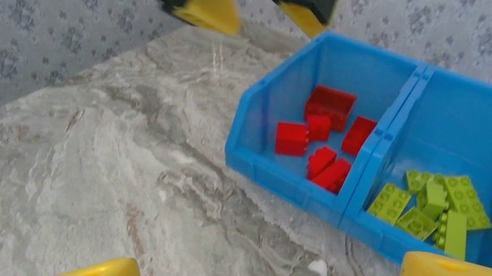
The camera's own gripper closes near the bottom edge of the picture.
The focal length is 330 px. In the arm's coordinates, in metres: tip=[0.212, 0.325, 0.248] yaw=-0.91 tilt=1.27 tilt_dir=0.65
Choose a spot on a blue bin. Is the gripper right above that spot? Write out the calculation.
Blue bin: at (382, 77)
Going straight down, the gripper lands: below the picture
Gap right in the picture: about 0.168 m
Gap up in the picture: about 0.353 m
Picture right, in the arm's axes = (cos(yaw), sin(yaw)) = (cos(-0.91), sin(-0.91)) = (0.614, -0.790)
Picture up, in the arm's axes = (-sin(yaw), cos(yaw)) = (0.790, 0.614)
Move = gap right * picture right + gap up * picture up = 0.168 * (0.614, -0.790) + 0.353 * (0.790, 0.614) = (0.382, 0.084) m
Target = tip + move = (0.212, 0.325) + (0.382, 0.084) = (0.594, 0.409) m
Length of the move = sqrt(0.382^2 + 0.084^2) = 0.391 m
Lined up (within 0.02 m)? 0.391 >= 0.02, so no
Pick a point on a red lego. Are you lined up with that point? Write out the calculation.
Red lego: at (330, 102)
Going straight down, the gripper lands: below the picture
Gap right in the picture: about 0.106 m
Gap up in the picture: about 0.373 m
Picture right, in the arm's axes = (cos(yaw), sin(yaw)) = (cos(-0.91), sin(-0.91)) = (0.614, -0.790)
Picture up, in the arm's axes = (-sin(yaw), cos(yaw)) = (0.790, 0.614)
Move = gap right * picture right + gap up * picture up = 0.106 * (0.614, -0.790) + 0.373 * (0.790, 0.614) = (0.360, 0.145) m
Target = tip + move = (0.212, 0.325) + (0.360, 0.145) = (0.572, 0.470) m
Length of the move = sqrt(0.360^2 + 0.145^2) = 0.388 m
Lined up (within 0.02 m)? 0.388 >= 0.02, so no
